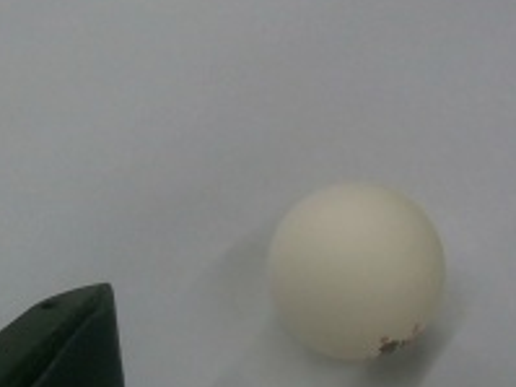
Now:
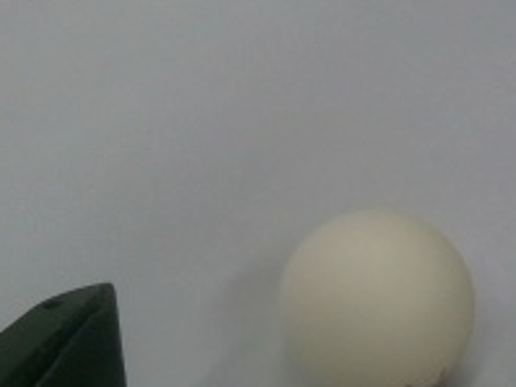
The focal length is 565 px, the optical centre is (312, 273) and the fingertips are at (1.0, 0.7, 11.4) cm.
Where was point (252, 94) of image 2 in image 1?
[243, 88]
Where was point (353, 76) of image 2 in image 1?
[339, 71]
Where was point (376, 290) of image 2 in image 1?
[356, 255]
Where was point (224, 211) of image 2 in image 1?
[215, 197]
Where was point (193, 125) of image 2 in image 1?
[186, 118]
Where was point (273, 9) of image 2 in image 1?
[263, 8]
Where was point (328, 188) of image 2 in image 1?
[314, 175]
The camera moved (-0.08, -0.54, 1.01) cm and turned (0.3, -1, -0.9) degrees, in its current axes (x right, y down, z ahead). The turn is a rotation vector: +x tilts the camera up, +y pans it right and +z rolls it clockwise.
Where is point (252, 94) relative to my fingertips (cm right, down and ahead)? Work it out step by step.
Match in image 1: (243, 88)
Lens distortion: small
Corrected for the turn = (243, 88) rotated by (-0.3, 1, 0.9) degrees = (256, 91)
Disparity in x = 256 - 252 = 4 px, too small to triangulate
Depth ~ 19.0 cm
Right of the camera = (x - centre x) * depth / focal length = (252 - 312) * 19.0 / 565 = -2.0 cm
Down from the camera = (y - centre y) * depth / focal length = (94 - 273) * 19.0 / 565 = -6.0 cm
From the fingertips = (right, down, depth) - fingertips = (-2.0, -6.0, 19.0) - (1.0, 0.7, 11.4) = (-3.0, -6.7, 7.6) cm
Between the fingers? no
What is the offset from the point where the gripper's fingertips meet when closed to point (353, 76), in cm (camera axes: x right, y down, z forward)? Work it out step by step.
Match in image 1: (339, 71)
Lens distortion: small
Corrected for the turn = (339, 71) rotated by (-0.3, 1, 0.9) degrees = (352, 75)
Disparity in x = 352 - 353 = -1 px, too small to triangulate
Depth ~ 20.3 cm
Right of the camera = (x - centre x) * depth / focal length = (353 - 312) * 20.3 / 565 = 1.5 cm
Down from the camera = (y - centre y) * depth / focal length = (76 - 273) * 20.3 / 565 = -7.1 cm
From the fingertips = (right, down, depth) - fingertips = (1.5, -7.1, 20.3) - (1.0, 0.7, 11.4) = (0.5, -7.8, 8.9) cm
Between the fingers? no
